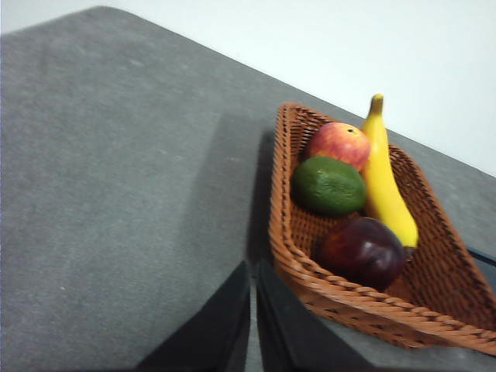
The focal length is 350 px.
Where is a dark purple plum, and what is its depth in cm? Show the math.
Location: (362, 251)
Opposite edges: (329, 234), (401, 268)
Span in the image = √((401 − 329)² + (268 − 234)²) = 80 px
Physical span ≈ 6.0 cm
Distance = focal length × physical span ÷ span in the image = 350 × 6.0 ÷ 80 = 26.2 cm
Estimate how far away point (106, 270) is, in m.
0.23
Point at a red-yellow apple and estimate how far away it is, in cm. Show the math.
Location: (339, 142)
Opposite edges: (312, 136), (368, 151)
Span in the image = √((368 − 312)² + (151 − 136)²) = 58 px
Physical span ≈ 6.4 cm
Distance = focal length × physical span ÷ span in the image = 350 × 6.4 ÷ 58 = 38.6 cm
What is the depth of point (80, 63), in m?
0.43
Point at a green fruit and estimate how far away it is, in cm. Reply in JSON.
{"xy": [329, 185], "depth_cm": 33.5}
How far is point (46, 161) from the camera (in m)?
0.28
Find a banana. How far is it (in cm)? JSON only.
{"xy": [385, 187], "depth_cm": 38.8}
